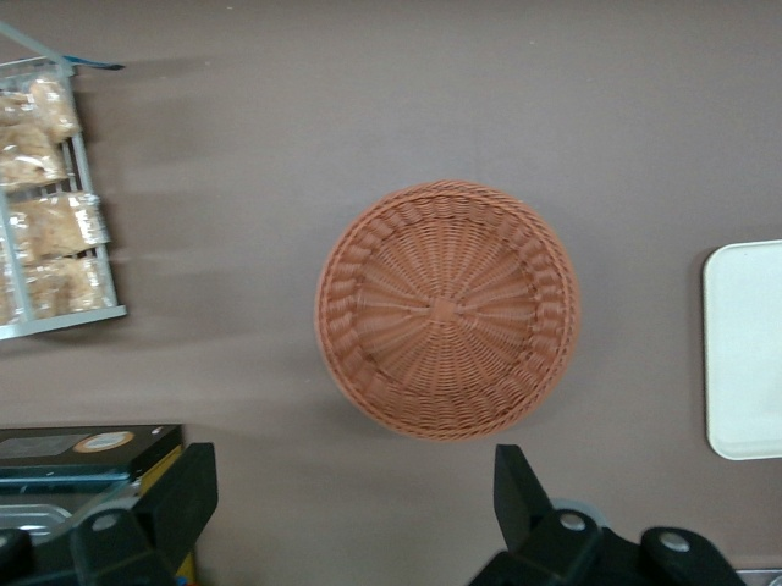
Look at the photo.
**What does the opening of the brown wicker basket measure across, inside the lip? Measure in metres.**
0.275

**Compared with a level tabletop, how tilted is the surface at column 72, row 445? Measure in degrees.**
89

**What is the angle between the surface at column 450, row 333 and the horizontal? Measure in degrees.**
1

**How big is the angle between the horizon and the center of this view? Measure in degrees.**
84

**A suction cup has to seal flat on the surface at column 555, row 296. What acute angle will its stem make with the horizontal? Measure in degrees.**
32

